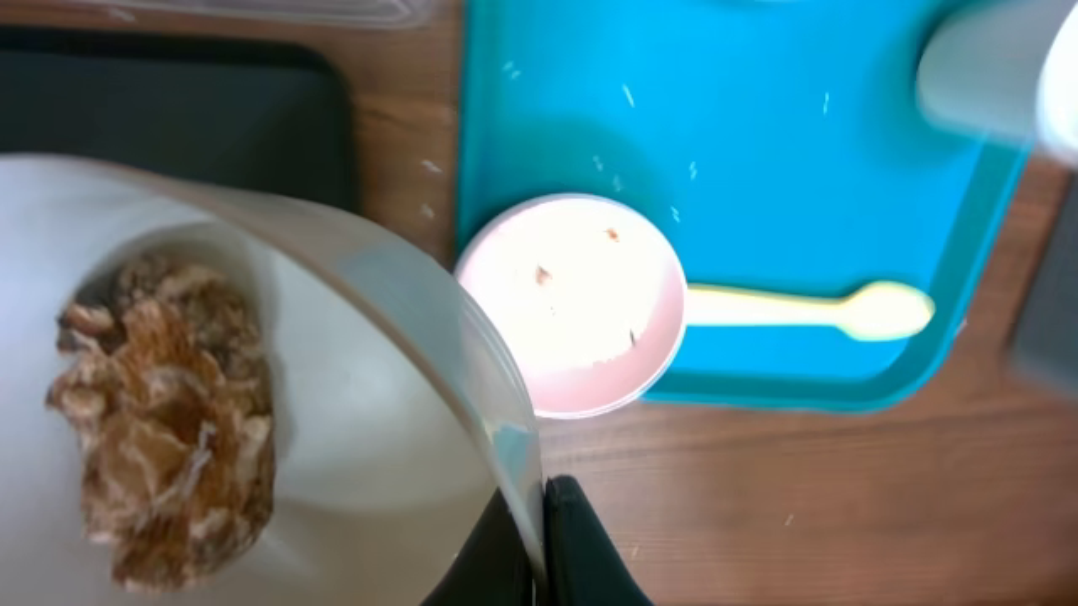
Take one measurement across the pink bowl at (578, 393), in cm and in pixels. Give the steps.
True size ~ 11.8 cm
Opposite edges: (529, 201), (641, 393)
Apparent size = sqrt((641 - 529)**2 + (393 - 201)**2) = 222 px
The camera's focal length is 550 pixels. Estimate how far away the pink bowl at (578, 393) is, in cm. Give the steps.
Distance = focal length * true size / apparent size = 550 * 11.8 / 222 = 29.2 cm
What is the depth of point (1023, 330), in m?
0.34
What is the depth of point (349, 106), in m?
0.28
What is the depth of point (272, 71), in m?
0.27
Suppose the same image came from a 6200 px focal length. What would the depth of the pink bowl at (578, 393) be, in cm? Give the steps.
Distance = focal length * true size / apparent size = 6200 * 11.8 / 222 = 329.5 cm
